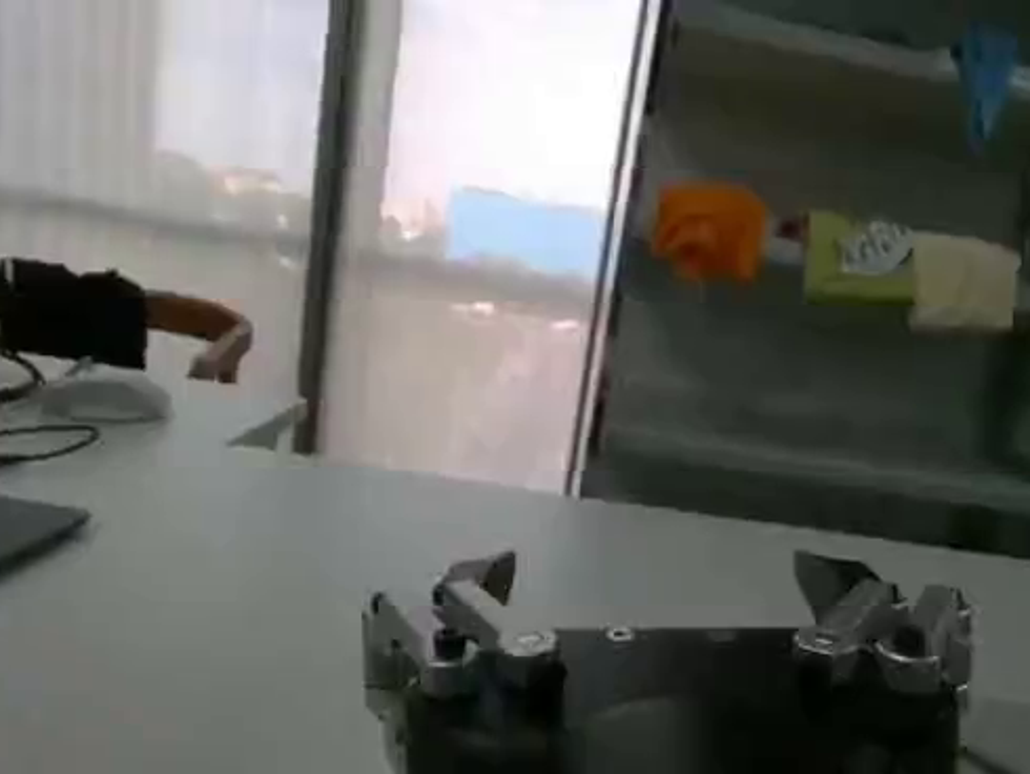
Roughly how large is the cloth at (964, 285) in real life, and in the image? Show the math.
True span ≈ 15.1 cm
Edge pixels: (963, 326), (966, 238)
Span in pixels = √((966 − 963)² + (326 − 238)²) = 88 px
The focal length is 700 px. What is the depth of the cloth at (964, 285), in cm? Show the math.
Depth = focal length × true span / span in pixels = 700 × 15.1 / 88 = 120.1 cm
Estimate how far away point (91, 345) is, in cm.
144.7
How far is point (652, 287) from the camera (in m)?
1.52
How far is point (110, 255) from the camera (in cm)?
170.5
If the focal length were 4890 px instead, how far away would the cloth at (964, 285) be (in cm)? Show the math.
Depth = focal length × true span / span in pixels = 4890 × 15.1 / 88 = 839.1 cm
